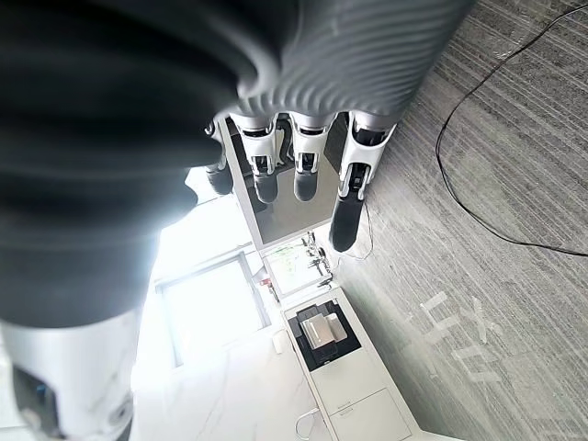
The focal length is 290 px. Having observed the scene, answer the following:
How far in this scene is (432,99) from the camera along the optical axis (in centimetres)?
91.4

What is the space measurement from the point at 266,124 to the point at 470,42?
0.870 meters

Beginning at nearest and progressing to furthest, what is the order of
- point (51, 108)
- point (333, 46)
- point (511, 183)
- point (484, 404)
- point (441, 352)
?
point (51, 108) → point (333, 46) → point (511, 183) → point (484, 404) → point (441, 352)

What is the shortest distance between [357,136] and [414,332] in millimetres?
1796

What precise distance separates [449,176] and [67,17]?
1109 millimetres

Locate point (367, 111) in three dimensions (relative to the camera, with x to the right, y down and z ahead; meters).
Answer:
(0.028, -0.040, 0.093)

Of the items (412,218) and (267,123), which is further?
(412,218)

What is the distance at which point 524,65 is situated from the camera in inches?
24.61

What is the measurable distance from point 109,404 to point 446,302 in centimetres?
141.7

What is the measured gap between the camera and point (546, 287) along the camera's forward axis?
2.525 feet

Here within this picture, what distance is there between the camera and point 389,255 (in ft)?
5.327

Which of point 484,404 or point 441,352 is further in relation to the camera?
point 441,352

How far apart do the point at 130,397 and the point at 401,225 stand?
1.447 meters

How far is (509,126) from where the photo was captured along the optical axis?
27.89 inches

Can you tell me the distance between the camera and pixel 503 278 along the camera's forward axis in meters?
0.901

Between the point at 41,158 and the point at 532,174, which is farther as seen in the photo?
the point at 532,174

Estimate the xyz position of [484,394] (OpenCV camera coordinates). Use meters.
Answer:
(0.852, 0.667, 1.210)

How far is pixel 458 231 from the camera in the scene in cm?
101.2

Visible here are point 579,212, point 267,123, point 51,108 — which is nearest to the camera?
point 51,108

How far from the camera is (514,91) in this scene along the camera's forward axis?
26.25 inches

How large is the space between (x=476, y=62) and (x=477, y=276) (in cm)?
66.4

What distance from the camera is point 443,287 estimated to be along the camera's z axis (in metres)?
1.223

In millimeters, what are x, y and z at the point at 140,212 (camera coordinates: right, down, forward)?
(-27, -4, 56)
